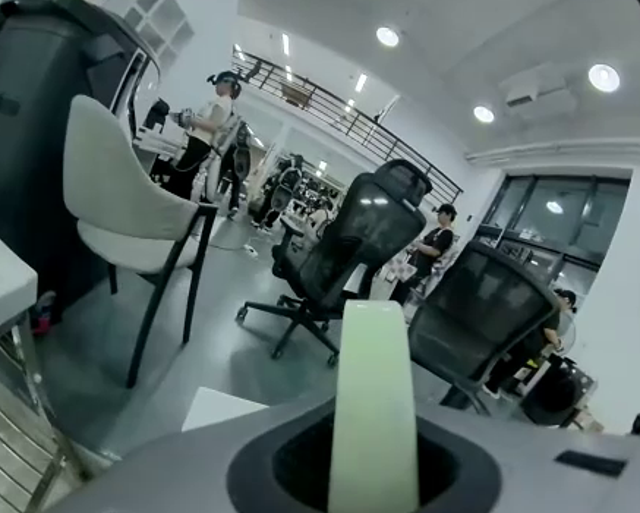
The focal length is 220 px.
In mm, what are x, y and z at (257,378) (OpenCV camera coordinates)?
(-300, 543, 909)

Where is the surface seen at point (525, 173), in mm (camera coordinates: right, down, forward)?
(5144, -2345, 4152)

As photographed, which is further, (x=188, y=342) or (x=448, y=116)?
(x=448, y=116)

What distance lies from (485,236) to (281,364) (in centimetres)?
573.7

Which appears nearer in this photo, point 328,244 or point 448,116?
point 328,244

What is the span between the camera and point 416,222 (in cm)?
105.3

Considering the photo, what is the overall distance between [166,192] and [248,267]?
5.372ft

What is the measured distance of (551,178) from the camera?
3.51m

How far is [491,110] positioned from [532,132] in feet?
3.83

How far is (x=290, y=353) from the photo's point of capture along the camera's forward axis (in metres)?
1.18

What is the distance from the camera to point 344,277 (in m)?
1.05

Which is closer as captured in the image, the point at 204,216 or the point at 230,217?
the point at 204,216

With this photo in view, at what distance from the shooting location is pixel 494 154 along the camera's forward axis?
464.9cm

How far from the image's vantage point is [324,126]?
204.87 inches

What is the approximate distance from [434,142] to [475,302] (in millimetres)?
6519

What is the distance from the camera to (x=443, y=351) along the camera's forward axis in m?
0.83

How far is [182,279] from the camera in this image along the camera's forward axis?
135.8cm

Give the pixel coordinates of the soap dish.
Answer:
[372,408]
